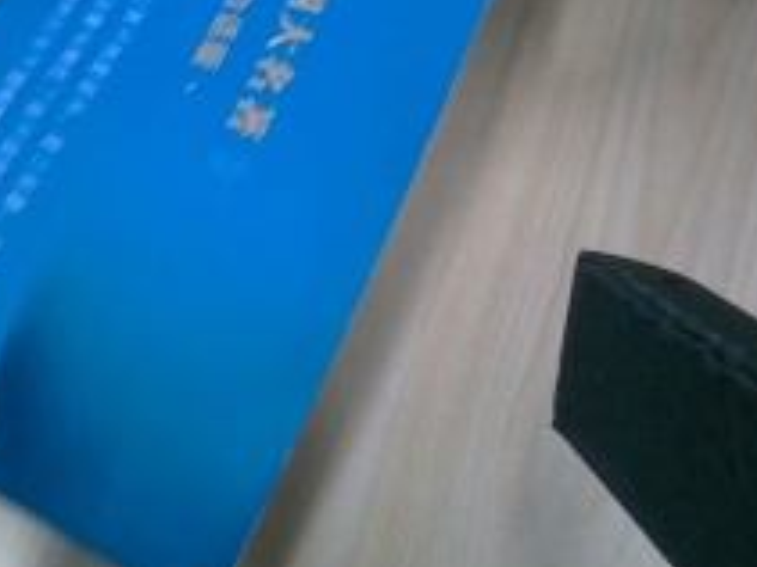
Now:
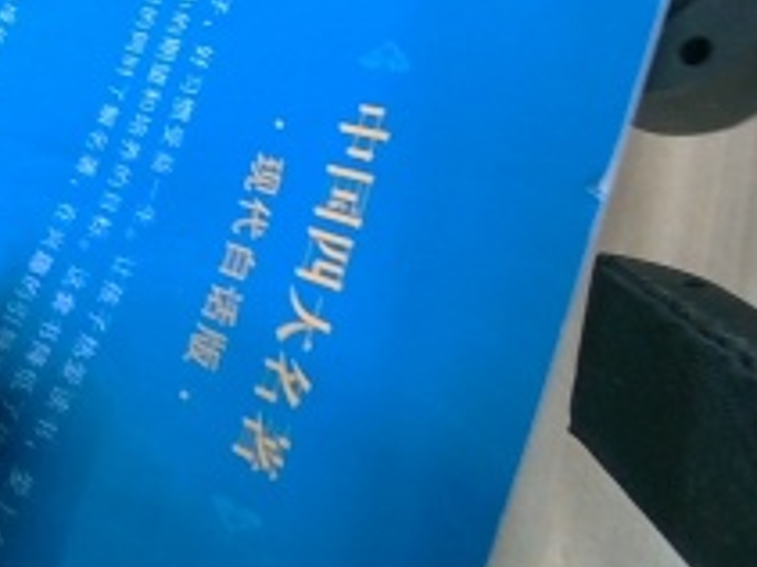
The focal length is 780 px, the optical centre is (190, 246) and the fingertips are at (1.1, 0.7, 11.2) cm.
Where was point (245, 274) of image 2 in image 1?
[246, 4]
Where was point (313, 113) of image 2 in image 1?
out of view
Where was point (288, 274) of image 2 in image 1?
[281, 4]
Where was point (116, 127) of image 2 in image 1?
out of view
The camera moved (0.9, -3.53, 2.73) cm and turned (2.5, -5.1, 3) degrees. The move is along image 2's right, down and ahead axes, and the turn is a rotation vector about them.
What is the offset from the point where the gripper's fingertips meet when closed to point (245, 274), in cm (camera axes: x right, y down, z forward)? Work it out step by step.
Same point in image 1: (246, 4)
Lens distortion: small
Corrected for the turn = (246, 4) rotated by (-2.5, 5.1, -3) degrees = (303, 34)
Disparity in y = 34 - 274 = -240 px
Pixels from centre = 34 - 246 = -212 px
Depth = (focal length · move down - pixels from centre · move ahead) / disparity = (780 · (-3.53) - (-212) · 2.73) / (-240) = (-2753.4 - (-578.76)) / (-240) = -2174.64 / (-240) = 9.1 cm
Right of the camera = (x - centre x) · depth / focal length = (245 - 190) · 9.1 / 780 = 0.6 cm
Down from the camera = (y - centre y) · depth / focal length = (274 - 246) · 9.1 / 780 = 0.3 cm
Offset = (right, down, depth) - fingertips = (0.6, 0.3, 9.1) - (1.1, 0.7, 11.2) = (-0.5, -0.4, -2.1) cm
Between the fingers? maybe
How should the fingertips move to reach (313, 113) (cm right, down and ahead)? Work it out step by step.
Same point in image 1: out of view, so can't triangulate
Depth ≈ 9.2 cm
Right of the camera = (x - centre x) · depth / focal length = (313 - 190) · 9.2 / 780 = 1.5 cm
Down from the camera = (y - centre y) · depth / focal length = (113 - 246) · 9.2 / 780 = -1.6 cm
Offset = (right, down, depth) - fingertips = (1.5, -1.6, 9.2) - (1.1, 0.7, 11.2) = (0.4, -2.3, -2.0) cm
Between the fingers? no
